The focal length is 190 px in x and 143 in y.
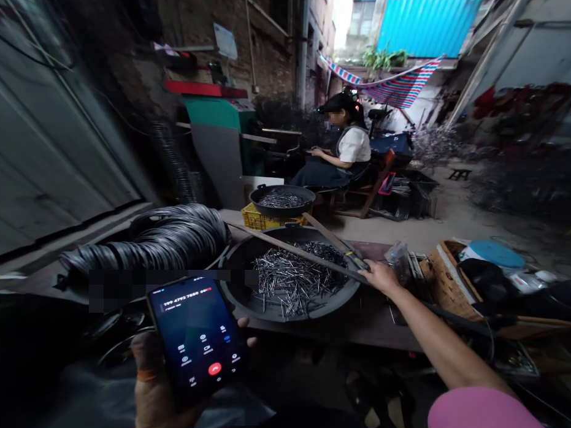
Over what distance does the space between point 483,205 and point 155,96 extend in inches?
129.74

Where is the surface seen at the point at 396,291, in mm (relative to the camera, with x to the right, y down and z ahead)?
(235, 221, 373)

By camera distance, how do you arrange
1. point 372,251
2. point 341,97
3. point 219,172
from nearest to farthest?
point 372,251 < point 341,97 < point 219,172

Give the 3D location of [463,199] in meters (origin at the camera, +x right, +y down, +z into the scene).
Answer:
(2.089, -0.225, 1.980)

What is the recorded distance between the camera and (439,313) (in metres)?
0.378

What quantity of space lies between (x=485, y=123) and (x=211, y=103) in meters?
5.164

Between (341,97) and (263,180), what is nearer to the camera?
(341,97)

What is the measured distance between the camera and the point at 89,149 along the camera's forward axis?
131.4cm

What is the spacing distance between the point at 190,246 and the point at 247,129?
121.9 cm

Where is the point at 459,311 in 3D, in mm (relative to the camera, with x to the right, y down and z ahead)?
(433, 322, 409)

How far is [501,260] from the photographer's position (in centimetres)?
42.1

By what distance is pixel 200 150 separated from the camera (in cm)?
154.2

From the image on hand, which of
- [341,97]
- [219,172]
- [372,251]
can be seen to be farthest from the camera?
[219,172]

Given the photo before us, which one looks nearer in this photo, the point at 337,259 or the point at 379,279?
the point at 379,279

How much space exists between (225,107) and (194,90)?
16.6cm

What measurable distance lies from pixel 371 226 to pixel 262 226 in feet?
3.012

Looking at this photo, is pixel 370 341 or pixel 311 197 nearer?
pixel 370 341

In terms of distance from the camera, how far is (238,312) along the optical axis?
0.471 meters

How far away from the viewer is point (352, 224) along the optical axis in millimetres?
1607

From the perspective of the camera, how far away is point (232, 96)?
129.0 cm

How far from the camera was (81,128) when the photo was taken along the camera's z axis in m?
1.227

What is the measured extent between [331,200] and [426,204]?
0.942 metres

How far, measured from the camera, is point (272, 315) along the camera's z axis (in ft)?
1.647
